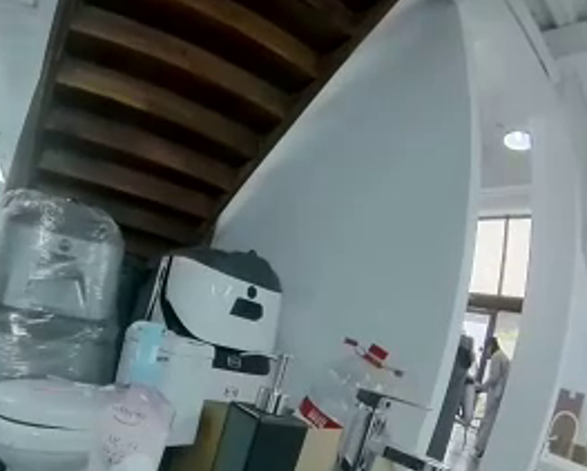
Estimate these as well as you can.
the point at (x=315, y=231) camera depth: 1.74 m
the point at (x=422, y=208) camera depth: 1.37 m
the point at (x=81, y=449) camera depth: 0.59 m
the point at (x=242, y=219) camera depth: 2.29 m
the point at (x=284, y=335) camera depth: 1.62 m
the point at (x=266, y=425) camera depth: 0.27 m
